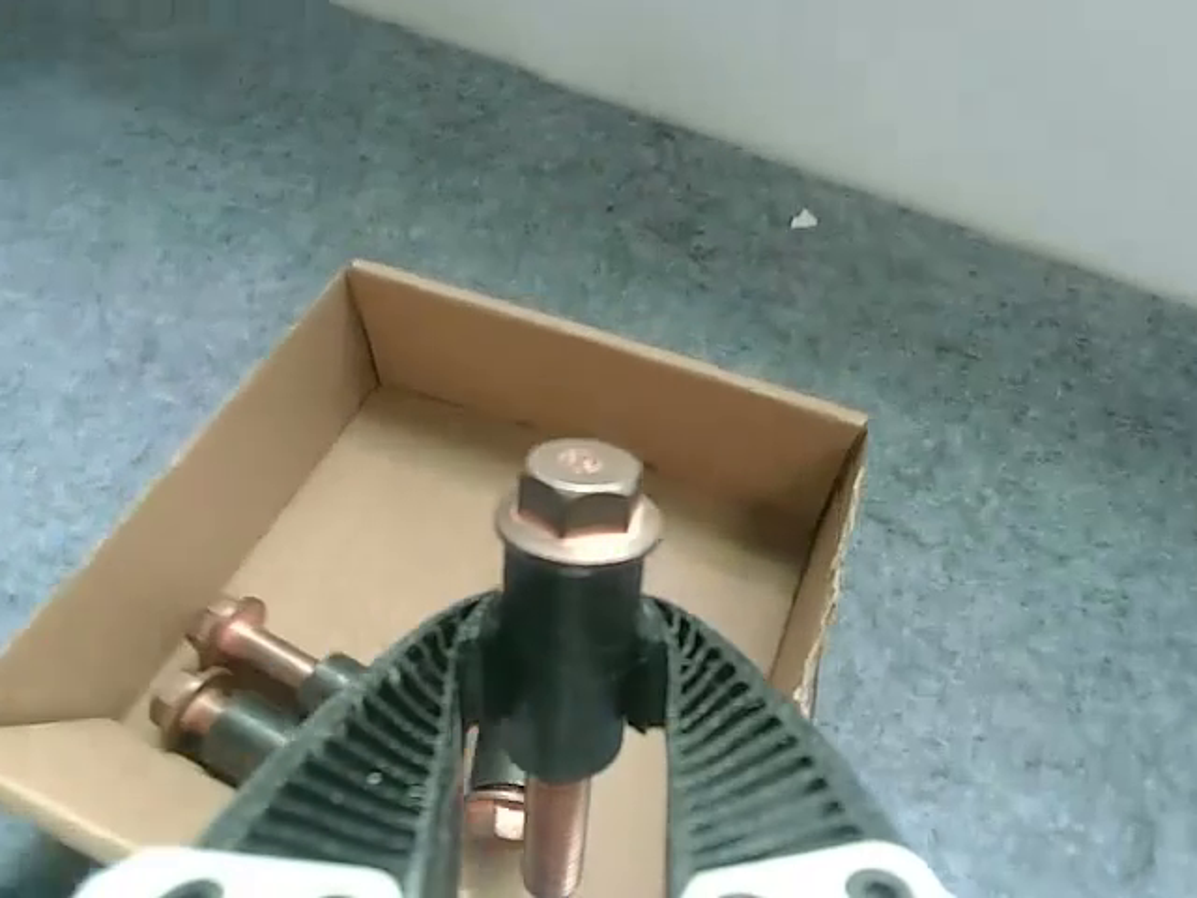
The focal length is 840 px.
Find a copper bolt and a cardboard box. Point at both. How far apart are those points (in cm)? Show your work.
Copper bolt: at (230, 635), depth ≈ 21.1 cm
Cardboard box: at (339, 491), depth ≈ 25.3 cm
Offset across the image ≈ 3.6 cm
Depth offset = 25.3 − 21.1 = 4.2 cm
Distance = √(offset across the image² + depth offset²) = √(3.6² + 4.2²) = 5.5 cm
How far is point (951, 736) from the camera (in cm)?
22.0
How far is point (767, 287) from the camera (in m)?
0.317
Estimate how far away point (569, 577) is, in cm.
10.2
